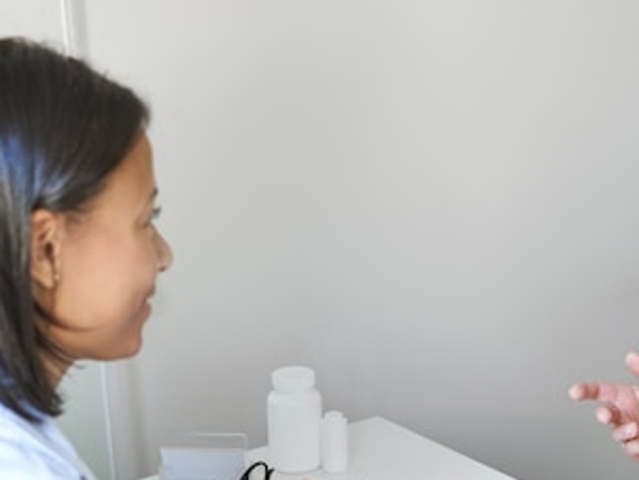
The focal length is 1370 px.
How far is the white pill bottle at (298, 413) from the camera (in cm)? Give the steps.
Edge pixels: (294, 365), (294, 474)
Physical span ≈ 14.6 cm
Span in pixels = 474 - 365 = 109 px
Depth = focal length · physical span / span in pixels = 1370 · 14.6 / 109 = 183.5 cm
